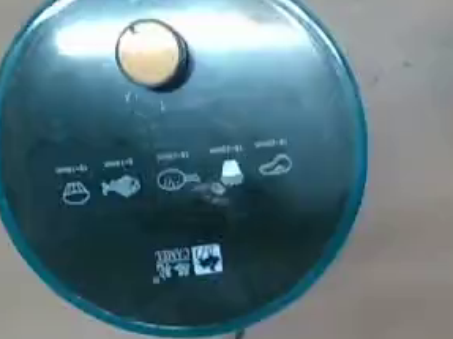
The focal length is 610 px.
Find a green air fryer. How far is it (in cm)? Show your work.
Pixel: (174, 145)
Edge pixels: (39, 9), (313, 282)
Size in pixels = sqrt((313 - 39)^2 + (282 - 9)^2) = 387 px
Actual size ≈ 20.9 cm
Distance from the camera = focal length * actual size / size in pixels = 610 * 20.9 / 387 = 32.9 cm
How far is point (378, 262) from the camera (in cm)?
60.8
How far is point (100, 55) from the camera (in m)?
0.324
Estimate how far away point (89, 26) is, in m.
0.322
